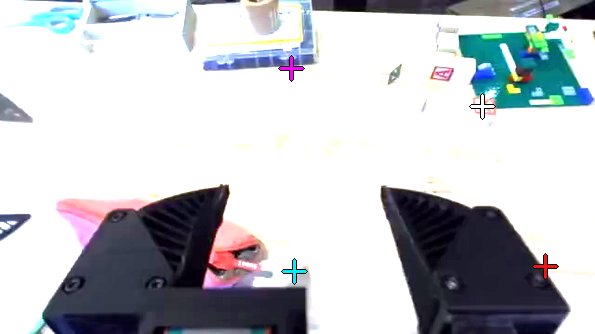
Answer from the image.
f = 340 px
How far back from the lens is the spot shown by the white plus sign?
483 mm
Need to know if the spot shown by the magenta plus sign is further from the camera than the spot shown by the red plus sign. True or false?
True
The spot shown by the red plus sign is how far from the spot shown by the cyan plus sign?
301 mm
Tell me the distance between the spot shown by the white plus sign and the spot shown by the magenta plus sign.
301 mm
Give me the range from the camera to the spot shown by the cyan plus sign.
415 mm
